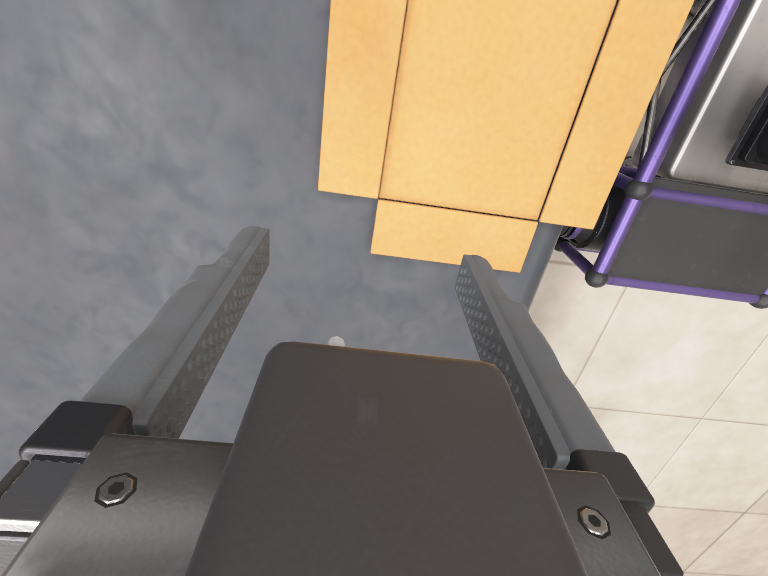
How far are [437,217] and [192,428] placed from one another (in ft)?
1.242

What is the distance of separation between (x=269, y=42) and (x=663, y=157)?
0.540 m

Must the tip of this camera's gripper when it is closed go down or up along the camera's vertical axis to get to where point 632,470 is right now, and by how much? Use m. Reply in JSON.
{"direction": "down", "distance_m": 0.049}

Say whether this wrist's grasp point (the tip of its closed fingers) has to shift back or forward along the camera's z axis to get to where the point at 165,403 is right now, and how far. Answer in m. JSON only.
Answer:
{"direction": "back", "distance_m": 0.087}

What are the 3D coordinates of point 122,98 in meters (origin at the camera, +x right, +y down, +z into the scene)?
(-0.193, -0.140, 0.290)

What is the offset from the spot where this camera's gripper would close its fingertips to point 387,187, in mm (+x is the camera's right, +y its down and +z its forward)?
(10, -70, 155)

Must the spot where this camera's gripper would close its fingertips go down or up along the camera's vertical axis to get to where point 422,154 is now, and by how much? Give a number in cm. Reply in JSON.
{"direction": "up", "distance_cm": 9.3}

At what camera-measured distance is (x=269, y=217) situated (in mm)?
338

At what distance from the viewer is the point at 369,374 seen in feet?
0.153

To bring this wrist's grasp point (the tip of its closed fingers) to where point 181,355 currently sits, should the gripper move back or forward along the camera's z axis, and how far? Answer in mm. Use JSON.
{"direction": "back", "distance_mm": 78}

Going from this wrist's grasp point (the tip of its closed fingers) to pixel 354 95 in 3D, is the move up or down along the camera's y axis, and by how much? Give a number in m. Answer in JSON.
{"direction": "up", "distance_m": 0.128}

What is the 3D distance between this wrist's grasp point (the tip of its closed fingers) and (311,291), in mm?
217

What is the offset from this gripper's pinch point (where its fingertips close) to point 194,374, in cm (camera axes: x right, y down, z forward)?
(-3.7, 3.3, -7.5)

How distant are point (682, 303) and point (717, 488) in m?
1.188

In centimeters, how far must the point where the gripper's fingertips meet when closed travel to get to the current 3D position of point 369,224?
18.0

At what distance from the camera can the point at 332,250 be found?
35.4cm

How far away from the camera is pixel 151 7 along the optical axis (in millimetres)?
263

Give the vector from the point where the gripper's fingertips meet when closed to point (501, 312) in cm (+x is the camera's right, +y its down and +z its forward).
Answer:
(4.6, 2.0, -4.0)

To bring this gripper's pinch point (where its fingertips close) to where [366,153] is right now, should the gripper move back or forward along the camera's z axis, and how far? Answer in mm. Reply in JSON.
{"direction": "forward", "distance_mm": 138}

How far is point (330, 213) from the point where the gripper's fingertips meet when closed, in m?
0.181
